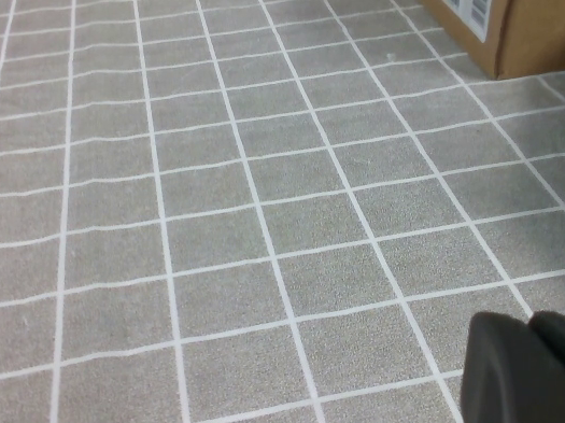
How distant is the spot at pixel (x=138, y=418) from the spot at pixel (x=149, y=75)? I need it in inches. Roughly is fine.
Approx. 10 inches

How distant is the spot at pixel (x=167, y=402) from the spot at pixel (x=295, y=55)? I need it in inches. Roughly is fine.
Approx. 11 inches

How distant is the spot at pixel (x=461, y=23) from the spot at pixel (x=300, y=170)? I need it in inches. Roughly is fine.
Approx. 7 inches

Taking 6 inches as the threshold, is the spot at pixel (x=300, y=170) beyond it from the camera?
Yes

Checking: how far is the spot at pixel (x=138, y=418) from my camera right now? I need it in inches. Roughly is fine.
Approx. 10 inches

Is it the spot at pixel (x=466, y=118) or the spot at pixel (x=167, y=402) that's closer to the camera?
The spot at pixel (x=167, y=402)

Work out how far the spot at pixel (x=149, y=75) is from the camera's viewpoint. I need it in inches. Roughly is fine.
Approx. 17 inches

